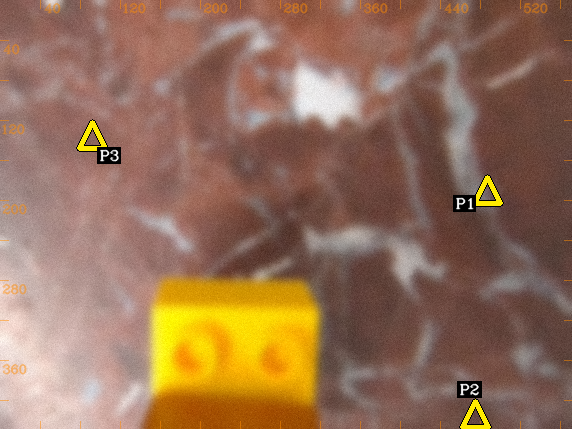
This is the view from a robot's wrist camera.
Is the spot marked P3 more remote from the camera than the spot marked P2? Nope.
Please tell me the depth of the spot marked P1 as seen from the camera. 166 mm.
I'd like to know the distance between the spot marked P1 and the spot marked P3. 114 mm.
